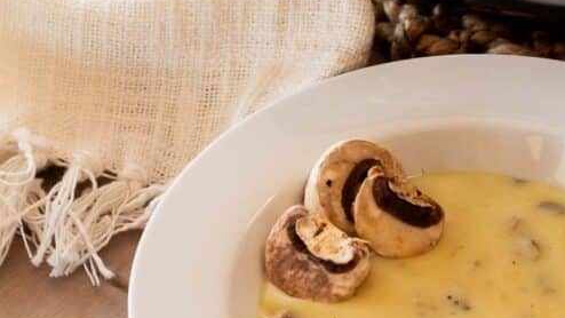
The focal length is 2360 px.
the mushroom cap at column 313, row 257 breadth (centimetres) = 4
